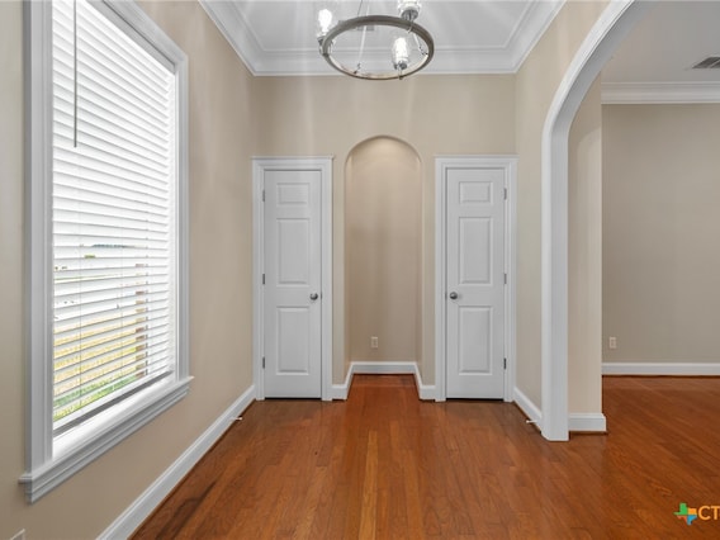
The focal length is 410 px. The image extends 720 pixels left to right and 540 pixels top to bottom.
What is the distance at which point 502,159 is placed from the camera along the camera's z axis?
3587 millimetres

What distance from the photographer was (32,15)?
1.38 metres

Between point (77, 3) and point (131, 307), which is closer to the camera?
point (77, 3)

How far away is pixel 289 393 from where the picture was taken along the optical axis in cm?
376

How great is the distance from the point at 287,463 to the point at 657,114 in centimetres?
495

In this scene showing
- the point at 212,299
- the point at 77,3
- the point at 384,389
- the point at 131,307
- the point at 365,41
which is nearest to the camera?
the point at 77,3

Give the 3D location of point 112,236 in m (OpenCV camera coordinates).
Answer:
(-1.10, -0.15, 1.86)

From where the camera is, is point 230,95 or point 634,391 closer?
point 230,95

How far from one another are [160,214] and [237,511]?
5.27 ft

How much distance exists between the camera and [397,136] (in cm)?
369

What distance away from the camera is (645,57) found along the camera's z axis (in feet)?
11.9

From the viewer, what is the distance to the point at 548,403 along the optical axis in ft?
9.33

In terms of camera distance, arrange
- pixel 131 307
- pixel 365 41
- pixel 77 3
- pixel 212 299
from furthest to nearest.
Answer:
pixel 365 41 > pixel 212 299 > pixel 131 307 > pixel 77 3

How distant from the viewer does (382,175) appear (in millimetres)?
4661

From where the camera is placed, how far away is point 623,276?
4283mm

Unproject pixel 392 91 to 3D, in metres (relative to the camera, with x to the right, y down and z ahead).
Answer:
(0.30, -1.62, 3.68)

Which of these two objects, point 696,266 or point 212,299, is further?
point 696,266

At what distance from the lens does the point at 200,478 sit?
94.8 inches

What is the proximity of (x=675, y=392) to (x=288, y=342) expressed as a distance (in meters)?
3.73

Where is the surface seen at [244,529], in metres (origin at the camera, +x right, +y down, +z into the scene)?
(-0.55, 1.23, 1.95)

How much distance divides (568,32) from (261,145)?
2.57m

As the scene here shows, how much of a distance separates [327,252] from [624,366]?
345 cm

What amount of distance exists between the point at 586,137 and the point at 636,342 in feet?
8.66
